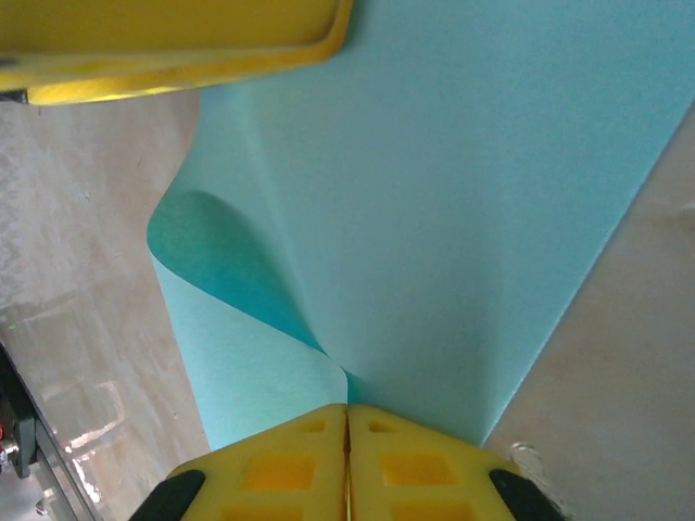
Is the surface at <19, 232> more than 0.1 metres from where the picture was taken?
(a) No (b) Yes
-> b
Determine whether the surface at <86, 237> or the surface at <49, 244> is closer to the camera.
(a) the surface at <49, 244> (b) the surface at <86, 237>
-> b
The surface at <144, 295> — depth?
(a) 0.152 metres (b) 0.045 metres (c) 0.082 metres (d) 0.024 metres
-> a
